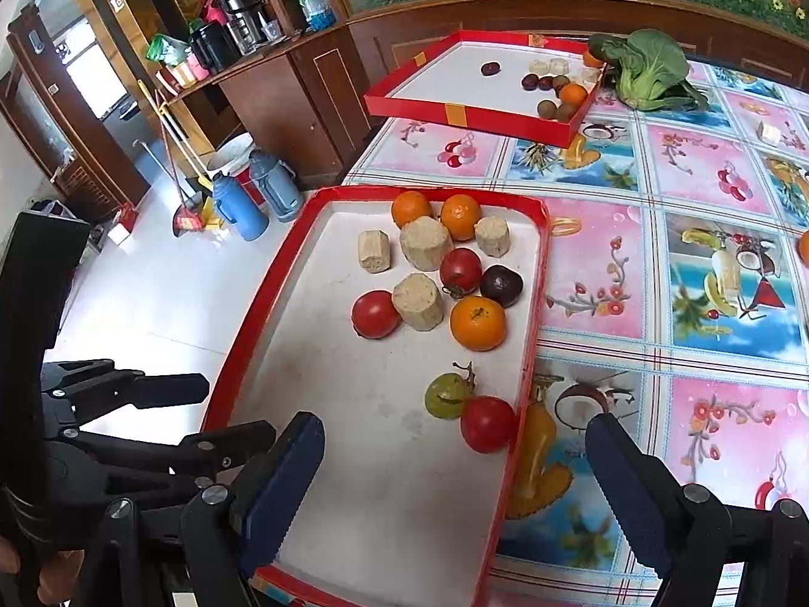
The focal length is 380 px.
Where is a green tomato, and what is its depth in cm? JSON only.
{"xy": [447, 395], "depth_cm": 21.4}
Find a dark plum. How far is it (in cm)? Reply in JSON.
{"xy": [502, 285], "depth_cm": 24.7}
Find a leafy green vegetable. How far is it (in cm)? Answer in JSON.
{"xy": [650, 68], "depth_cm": 31.6}
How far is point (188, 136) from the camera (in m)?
1.49
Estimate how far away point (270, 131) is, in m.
1.37
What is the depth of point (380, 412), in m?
0.23
